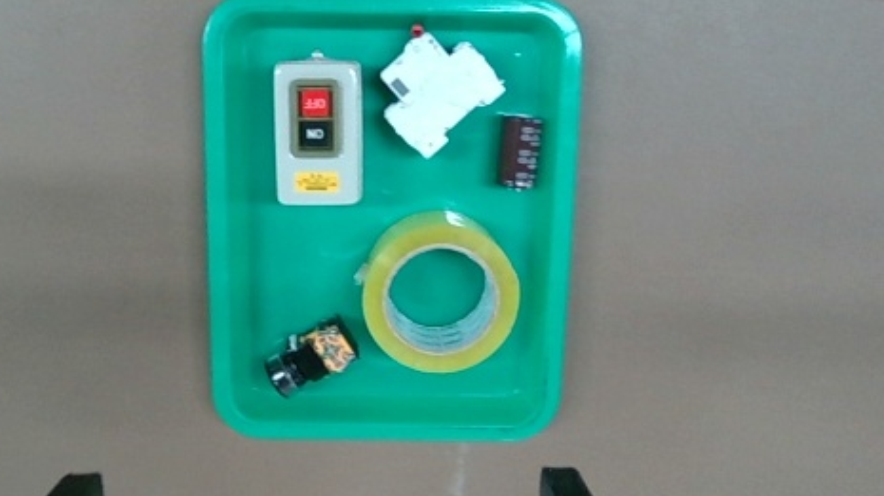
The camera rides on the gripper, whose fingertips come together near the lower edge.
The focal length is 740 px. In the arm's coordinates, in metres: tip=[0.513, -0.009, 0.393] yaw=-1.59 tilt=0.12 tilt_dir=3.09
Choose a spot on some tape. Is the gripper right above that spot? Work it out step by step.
Tape: at (428, 348)
Where the gripper would land: (359, 191)
Error right in the picture: about 0.047 m
Error up in the picture: about -0.119 m
Picture right, in the arm's axes = (cos(yaw), sin(yaw)) = (cos(-1.59), sin(-1.59)) = (-0.019, -1.000)
Picture up, in the arm's axes = (-sin(yaw), cos(yaw)) = (1.000, -0.019)
Move = error right * picture right + error up * picture up = 0.047 * (-0.019, -1.000) + (-0.119) * (1.000, -0.019) = (-0.120, -0.045) m
New position = tip + move = (0.513, -0.009) + (-0.120, -0.045) = (0.393, -0.054) m
Length of the move = sqrt((-0.120)^2 + (-0.045)^2) = 0.128 m
Lined up (within 0.02 m)? 0.128 >= 0.02, so no
